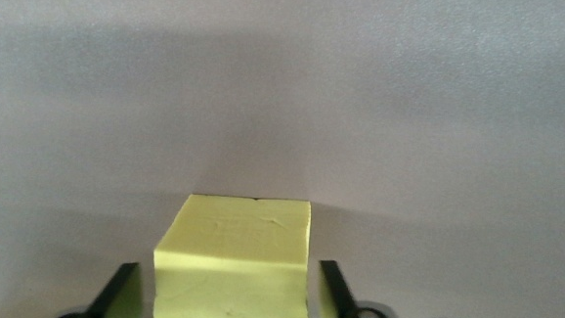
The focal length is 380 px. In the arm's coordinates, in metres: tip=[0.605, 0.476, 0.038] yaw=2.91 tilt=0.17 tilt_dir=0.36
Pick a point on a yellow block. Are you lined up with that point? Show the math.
Yellow block: at (236, 282)
Going straight down, the gripper lands at: (229, 274)
Offset right in the image ≈ 0.008 m
Offset up in the image ≈ 0.012 m (measured in the arm's xy plane; from this camera angle, the point appears below the landing spot)
Image right, in the arm's axes = (cos(yaw), sin(yaw)) = (cos(2.91), sin(2.91)) = (-0.973, 0.230)
Image up, in the arm's axes = (-sin(yaw), cos(yaw)) = (-0.230, -0.973)
Move = offset right × image right + offset up × image up = 0.008 × (-0.973, 0.230) + 0.012 × (-0.230, -0.973) = (-0.011, -0.010) m
Target = tip + move = (0.605, 0.476) + (-0.011, -0.010) = (0.594, 0.466) m
Distance to move = √((-0.011)² + (-0.010)²) = 0.015 m
Lined up (within 0.02 m)? 0.015 < 0.02, so yes
